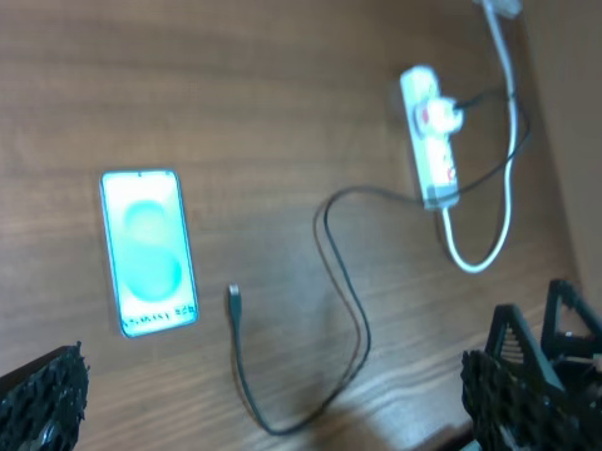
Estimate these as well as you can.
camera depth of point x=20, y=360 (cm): 30.6
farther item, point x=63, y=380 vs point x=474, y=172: point x=474, y=172
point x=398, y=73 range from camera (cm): 61.4
